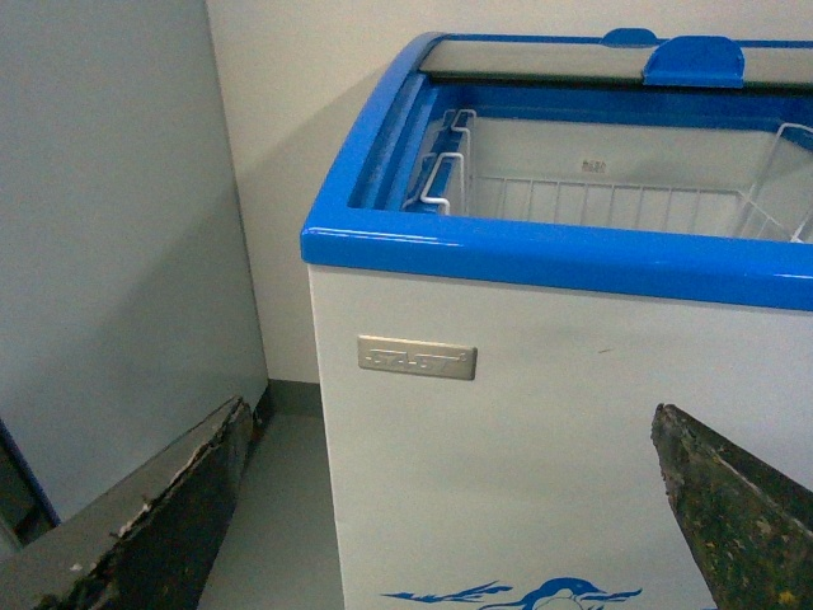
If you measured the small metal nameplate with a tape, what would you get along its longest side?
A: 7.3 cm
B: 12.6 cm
A: 7.3 cm
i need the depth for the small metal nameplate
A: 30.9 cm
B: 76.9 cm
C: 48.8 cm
A: 30.9 cm
